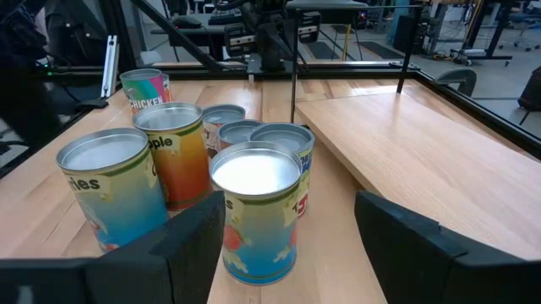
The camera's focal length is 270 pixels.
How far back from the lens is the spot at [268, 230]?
19.6 centimeters
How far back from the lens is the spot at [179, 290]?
6.5 centimeters
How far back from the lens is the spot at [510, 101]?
301.2 centimeters
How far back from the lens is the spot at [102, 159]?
22.0 centimeters
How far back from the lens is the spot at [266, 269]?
21.7 centimeters
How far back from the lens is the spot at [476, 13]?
431.8 centimeters
